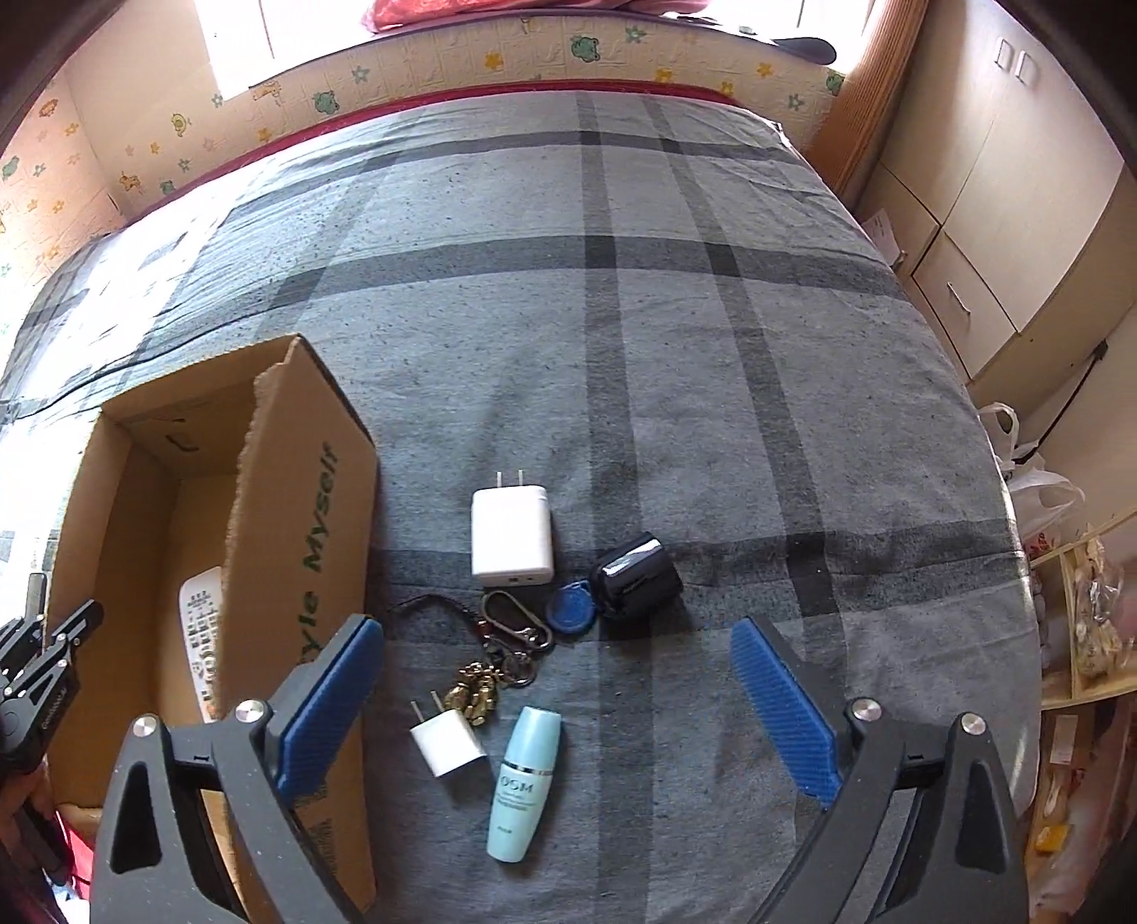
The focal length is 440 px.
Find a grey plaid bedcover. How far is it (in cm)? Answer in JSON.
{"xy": [625, 300], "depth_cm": 32.5}
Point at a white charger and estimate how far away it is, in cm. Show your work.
Pixel: (511, 527)
Opposite edges: (507, 486), (513, 585)
Apparent span = sqrt((513 - 507)^2 + (585 - 486)^2) = 99 px
True span: about 5.4 cm
Depth = focal length * true span / apparent span = 440 * 5.4 / 99 = 24.0 cm
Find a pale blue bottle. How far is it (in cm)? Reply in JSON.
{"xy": [531, 752], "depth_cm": 18.6}
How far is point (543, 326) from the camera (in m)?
0.314
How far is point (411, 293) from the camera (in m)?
0.340
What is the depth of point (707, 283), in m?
0.333
